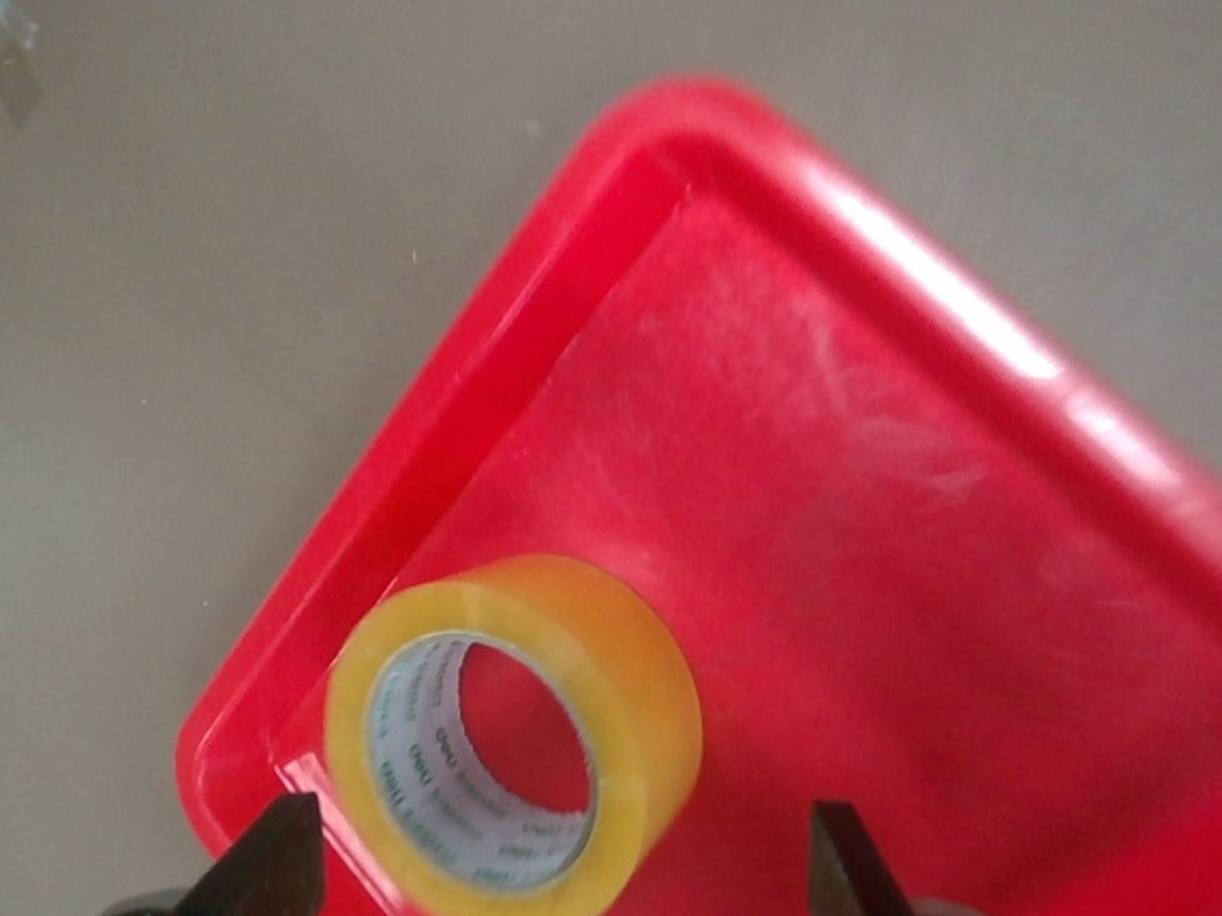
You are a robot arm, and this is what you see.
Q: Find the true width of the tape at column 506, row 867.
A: About 12.1 cm.
